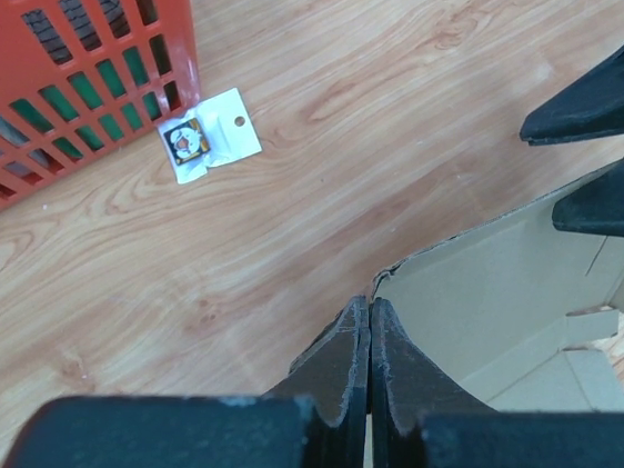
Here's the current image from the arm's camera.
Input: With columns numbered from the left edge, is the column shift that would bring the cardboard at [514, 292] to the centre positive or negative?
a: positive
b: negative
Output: b
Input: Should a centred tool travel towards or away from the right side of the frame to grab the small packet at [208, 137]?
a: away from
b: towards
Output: a
